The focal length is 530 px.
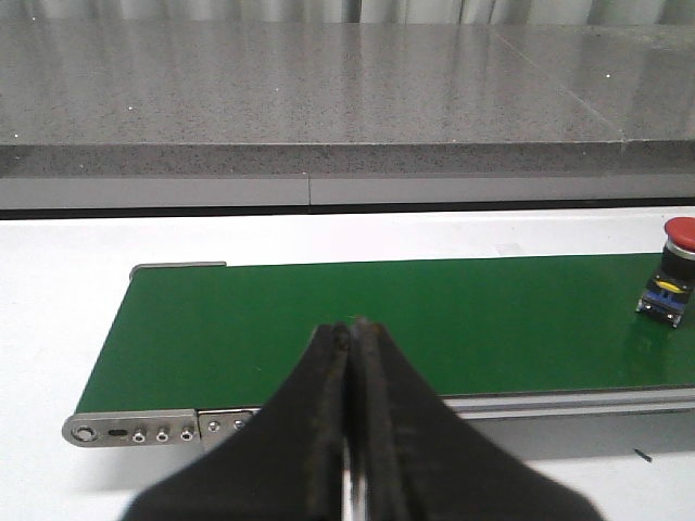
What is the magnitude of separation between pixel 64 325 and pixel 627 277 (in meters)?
0.499

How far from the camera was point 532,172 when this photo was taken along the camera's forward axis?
64.7 cm

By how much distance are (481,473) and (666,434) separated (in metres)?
0.422

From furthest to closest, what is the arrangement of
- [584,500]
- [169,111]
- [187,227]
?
[169,111] > [187,227] > [584,500]

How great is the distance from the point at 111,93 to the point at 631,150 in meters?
0.671

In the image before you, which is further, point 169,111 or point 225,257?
point 169,111

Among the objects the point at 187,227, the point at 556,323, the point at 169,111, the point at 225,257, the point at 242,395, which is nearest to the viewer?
the point at 242,395

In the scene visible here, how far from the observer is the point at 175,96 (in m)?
0.732

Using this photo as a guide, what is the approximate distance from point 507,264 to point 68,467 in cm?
37.4

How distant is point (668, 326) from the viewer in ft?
1.319

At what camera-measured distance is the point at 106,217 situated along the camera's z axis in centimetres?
65.0

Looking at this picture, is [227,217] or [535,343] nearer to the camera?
[535,343]

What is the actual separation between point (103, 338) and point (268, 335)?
0.605 ft

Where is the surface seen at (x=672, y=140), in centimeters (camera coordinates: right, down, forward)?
(38.2, -11.3, 63.3)

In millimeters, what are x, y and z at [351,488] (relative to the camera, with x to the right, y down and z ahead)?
(1, 51, 108)

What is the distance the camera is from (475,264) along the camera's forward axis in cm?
47.0

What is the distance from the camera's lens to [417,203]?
0.673 meters

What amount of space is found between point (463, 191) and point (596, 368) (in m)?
0.333

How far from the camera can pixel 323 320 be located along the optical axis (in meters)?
0.406

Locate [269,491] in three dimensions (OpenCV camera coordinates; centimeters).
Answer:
(-0.9, 2.9, 6.0)

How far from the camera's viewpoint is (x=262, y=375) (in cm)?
35.9

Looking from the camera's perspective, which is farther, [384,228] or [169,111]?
[169,111]

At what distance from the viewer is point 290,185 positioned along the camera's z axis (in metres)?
0.646
